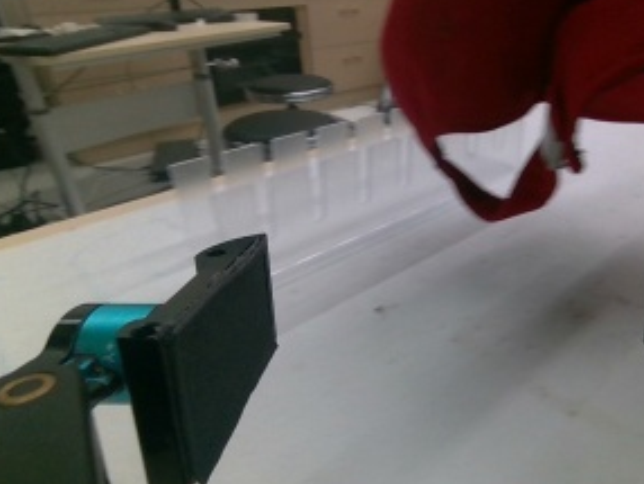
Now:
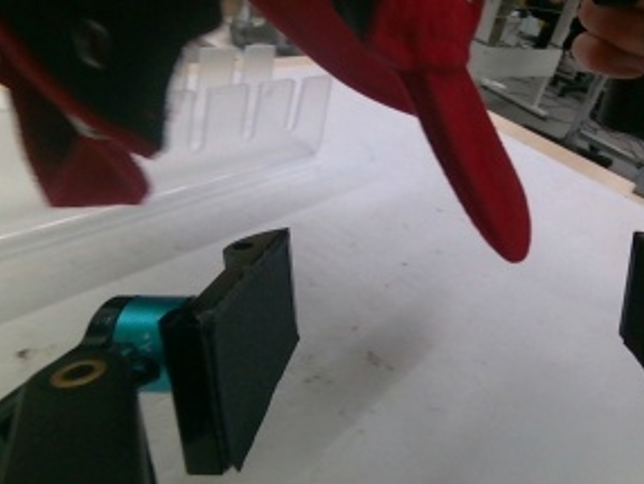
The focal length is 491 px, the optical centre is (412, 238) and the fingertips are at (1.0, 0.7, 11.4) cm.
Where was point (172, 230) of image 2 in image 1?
[437, 231]
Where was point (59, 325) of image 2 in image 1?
[392, 293]
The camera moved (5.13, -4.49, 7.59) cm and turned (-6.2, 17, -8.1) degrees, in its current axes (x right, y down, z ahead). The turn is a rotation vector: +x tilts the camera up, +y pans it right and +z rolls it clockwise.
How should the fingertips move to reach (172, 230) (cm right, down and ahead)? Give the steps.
Match in image 1: (437, 231)
Lens distortion: small
Without the rotation = (437, 231) rotated by (6.2, -17, 8.1) degrees = (293, 169)
Disparity in x = 293 - 172 = 121 px
Pixels from centre = 293 - 412 = -119 px
Depth = (focal length * move right - pixels from centre * move ahead) / disparity = (491 * 5.13 - (-119) * 7.59) / 121 = (2518.83 - (-903.21)) / 121 = 3422.04 / 121 = 28.3 cm
Right of the camera ~ -14.0 cm
Down from the camera ~ -0.5 cm
From the fingertips = (right, down, depth) - fingertips = (-14.0, -0.5, 28.3) - (1.0, 0.7, 11.4) = (-15.0, -1.2, 16.9) cm
Between the fingers? no
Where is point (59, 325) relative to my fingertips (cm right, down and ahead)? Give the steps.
Match in image 1: (392, 293)
Lens distortion: small
Without the rotation = (392, 293) rotated by (6.2, -17, 8.1) degrees = (236, 227)
Disparity in x = 236 - 59 = 177 px
Pixels from centre = 236 - 412 = -176 px
Depth = (focal length * move right - pixels from centre * move ahead) / disparity = (491 * 5.13 - (-176) * 7.59) / 177 = (2518.83 - (-1335.84)) / 177 = 3854.67 / 177 = 21.8 cm
Right of the camera ~ -15.9 cm
Down from the camera ~ 3.9 cm
From the fingertips = (right, down, depth) - fingertips = (-15.9, 3.9, 21.8) - (1.0, 0.7, 11.4) = (-16.9, 3.2, 10.4) cm
Between the fingers? no
